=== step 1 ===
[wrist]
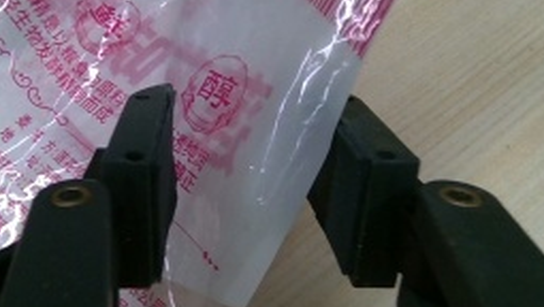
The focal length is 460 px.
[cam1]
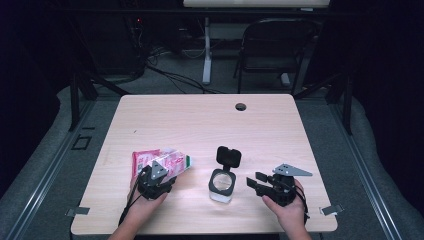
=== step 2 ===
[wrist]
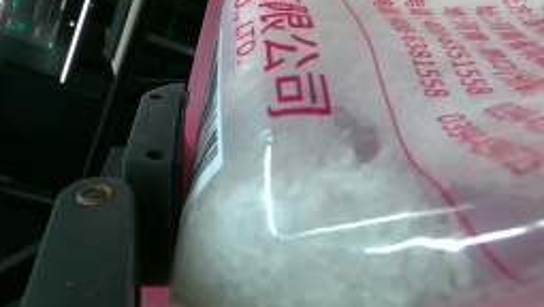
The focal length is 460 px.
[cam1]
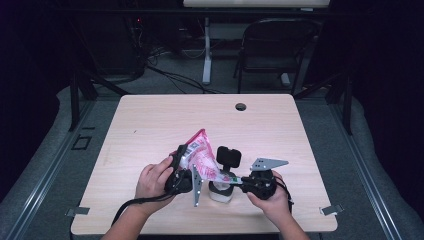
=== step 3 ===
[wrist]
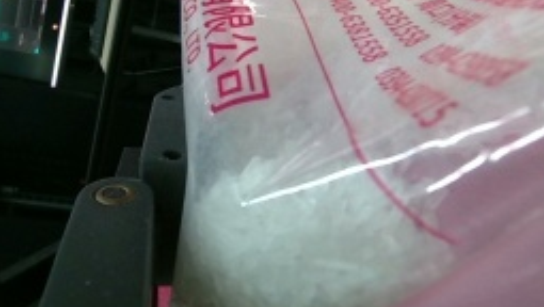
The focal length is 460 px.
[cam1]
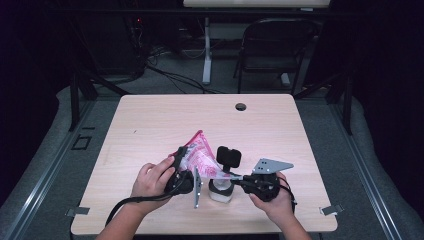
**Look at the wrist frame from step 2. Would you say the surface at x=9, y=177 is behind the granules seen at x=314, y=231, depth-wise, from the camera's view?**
yes

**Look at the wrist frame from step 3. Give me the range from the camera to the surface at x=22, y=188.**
1884 millimetres

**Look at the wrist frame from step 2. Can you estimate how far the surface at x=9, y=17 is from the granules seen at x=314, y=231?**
1825 millimetres

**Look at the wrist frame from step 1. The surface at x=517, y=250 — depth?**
65 millimetres

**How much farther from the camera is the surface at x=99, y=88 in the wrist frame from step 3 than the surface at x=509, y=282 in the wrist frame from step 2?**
1700 millimetres

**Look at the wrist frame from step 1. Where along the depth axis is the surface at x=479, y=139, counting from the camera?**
141 millimetres

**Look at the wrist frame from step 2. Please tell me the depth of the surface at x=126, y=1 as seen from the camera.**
1457 millimetres

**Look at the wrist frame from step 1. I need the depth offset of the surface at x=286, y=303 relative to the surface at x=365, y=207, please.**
42 millimetres

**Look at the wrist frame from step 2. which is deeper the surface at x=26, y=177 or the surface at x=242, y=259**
the surface at x=26, y=177

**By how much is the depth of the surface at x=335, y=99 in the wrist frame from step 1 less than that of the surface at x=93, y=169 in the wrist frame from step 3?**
1132 millimetres

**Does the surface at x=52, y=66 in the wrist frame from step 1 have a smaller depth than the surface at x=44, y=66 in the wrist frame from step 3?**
yes

